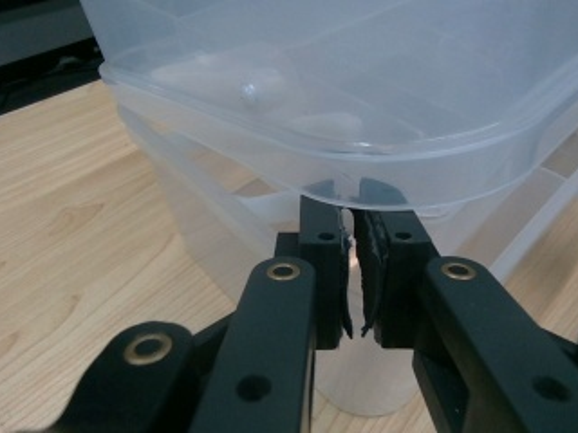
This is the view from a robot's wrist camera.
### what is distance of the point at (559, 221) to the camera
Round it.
0.26 m

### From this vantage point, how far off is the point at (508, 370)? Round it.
0.05 m

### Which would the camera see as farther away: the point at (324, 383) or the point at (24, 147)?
The point at (24, 147)

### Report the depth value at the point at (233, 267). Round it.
0.21 m

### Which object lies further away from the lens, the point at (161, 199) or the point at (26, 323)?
The point at (161, 199)

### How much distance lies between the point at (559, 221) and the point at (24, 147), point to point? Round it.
0.42 m

